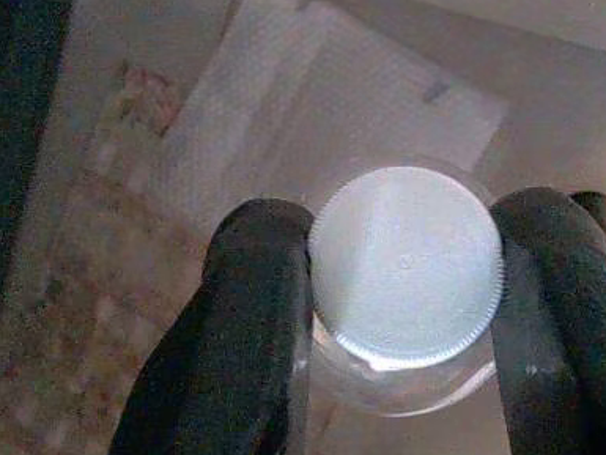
(1) How far into the scene is the point at (241, 301), counting from the camera? Measure in centimeters. Digits only.
Solution: 7.1
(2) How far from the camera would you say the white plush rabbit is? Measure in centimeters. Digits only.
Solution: not found
(3) Find the depth of the white ribbed cap. Measure in centimeters. Digits only.
Solution: 8.8
(4) The point at (33, 224) is how far from the camera? Measure in centimeters. Digits only.
Solution: 78.0
